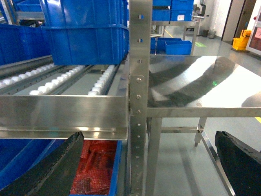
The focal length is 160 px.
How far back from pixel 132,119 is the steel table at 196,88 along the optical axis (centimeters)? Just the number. 15.8
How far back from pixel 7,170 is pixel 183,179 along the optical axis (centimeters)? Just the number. 48.3
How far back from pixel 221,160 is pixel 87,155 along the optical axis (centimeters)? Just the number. 75.2
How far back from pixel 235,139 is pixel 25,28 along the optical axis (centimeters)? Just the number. 67.5
